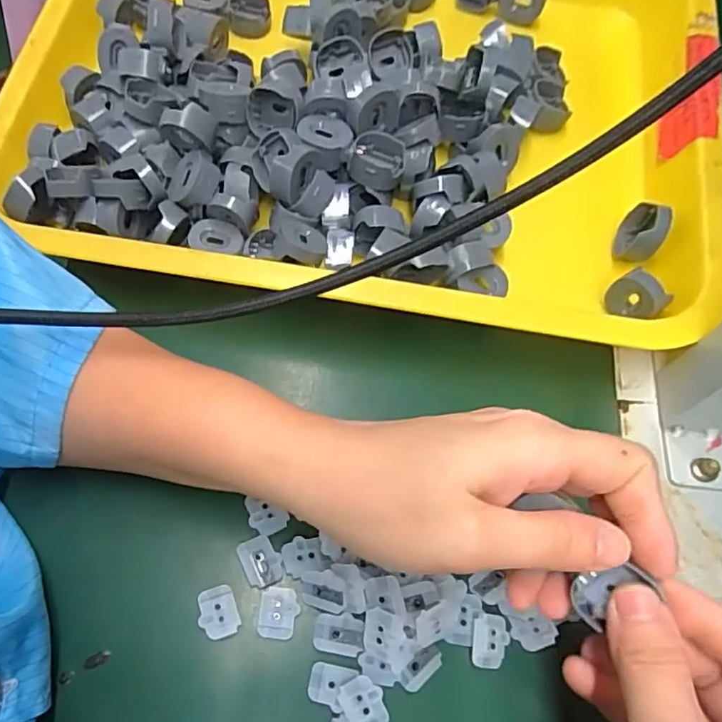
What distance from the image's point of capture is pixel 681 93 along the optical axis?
183 mm

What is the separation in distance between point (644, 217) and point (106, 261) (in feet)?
0.903

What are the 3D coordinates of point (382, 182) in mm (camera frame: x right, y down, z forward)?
(6, -85, 308)

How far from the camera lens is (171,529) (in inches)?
10.02

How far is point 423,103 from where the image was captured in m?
0.336

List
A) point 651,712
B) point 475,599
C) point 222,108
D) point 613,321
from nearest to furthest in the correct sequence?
point 651,712 → point 475,599 → point 613,321 → point 222,108

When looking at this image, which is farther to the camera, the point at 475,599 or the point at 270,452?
the point at 475,599

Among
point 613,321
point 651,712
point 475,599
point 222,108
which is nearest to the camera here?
point 651,712

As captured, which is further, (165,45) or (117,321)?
(165,45)

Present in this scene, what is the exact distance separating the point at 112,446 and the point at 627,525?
0.187 meters

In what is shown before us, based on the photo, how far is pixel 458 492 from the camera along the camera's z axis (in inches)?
6.97

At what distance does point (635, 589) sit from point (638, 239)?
0.638ft

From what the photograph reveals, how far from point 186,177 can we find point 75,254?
0.072 metres

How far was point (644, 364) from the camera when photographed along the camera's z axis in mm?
319

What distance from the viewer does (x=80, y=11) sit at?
360 millimetres

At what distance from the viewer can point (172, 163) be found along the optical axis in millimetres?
311

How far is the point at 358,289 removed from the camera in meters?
0.276

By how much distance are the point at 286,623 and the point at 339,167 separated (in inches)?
9.03

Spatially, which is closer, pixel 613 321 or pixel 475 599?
pixel 475 599

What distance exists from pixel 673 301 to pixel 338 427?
0.619 ft

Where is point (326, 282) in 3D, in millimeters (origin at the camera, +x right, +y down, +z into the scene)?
(-14, -26, 210)

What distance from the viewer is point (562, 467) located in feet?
0.617

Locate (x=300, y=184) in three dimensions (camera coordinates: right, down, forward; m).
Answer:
(-0.034, -0.084, 0.300)
